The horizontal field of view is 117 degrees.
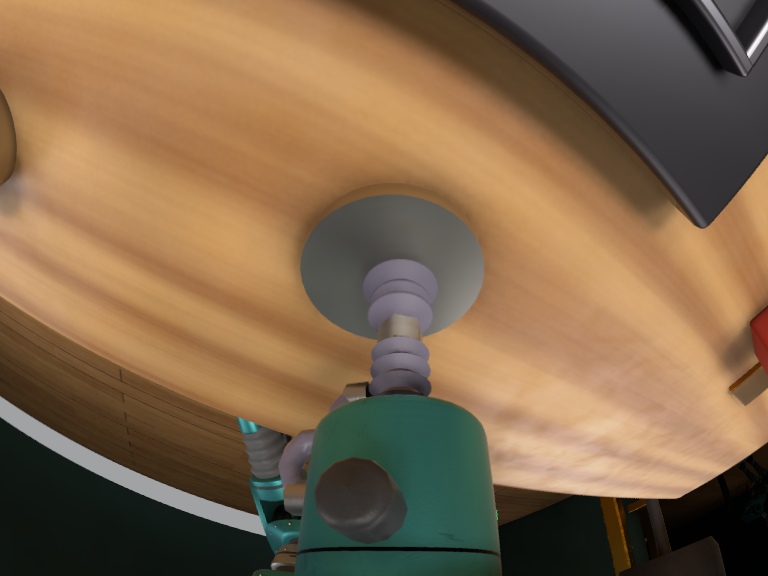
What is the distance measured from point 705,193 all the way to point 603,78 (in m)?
0.05

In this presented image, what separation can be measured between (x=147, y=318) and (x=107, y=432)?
2844 mm

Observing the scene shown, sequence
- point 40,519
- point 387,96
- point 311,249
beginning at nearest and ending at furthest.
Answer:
point 387,96 → point 311,249 → point 40,519

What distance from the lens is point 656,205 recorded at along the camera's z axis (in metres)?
0.11

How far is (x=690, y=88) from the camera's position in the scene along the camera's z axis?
6.2cm

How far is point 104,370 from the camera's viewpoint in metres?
1.51

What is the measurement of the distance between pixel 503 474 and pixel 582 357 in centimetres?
13.9

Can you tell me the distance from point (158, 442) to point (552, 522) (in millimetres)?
3002

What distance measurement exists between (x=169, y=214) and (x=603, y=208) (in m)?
0.15

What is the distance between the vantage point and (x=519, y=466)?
9.40 inches

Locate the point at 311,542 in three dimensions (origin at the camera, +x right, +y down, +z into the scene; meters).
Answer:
(-0.012, 0.043, 0.053)

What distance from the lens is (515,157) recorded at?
0.10 m

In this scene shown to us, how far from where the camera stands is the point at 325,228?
11.0 centimetres

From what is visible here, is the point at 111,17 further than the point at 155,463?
No

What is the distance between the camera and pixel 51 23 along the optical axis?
0.218ft

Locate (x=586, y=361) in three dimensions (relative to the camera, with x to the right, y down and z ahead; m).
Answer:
(0.097, 0.035, 0.161)

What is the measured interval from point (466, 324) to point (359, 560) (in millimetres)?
109

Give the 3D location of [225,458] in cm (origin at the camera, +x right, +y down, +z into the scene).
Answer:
(-97.8, 105.2, 202.3)

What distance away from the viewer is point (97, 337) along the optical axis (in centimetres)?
16.4

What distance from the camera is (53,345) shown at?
1.43 meters

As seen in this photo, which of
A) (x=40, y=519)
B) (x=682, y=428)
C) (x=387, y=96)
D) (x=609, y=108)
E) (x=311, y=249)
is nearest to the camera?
(x=609, y=108)

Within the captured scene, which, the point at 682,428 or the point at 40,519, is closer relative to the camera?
the point at 682,428
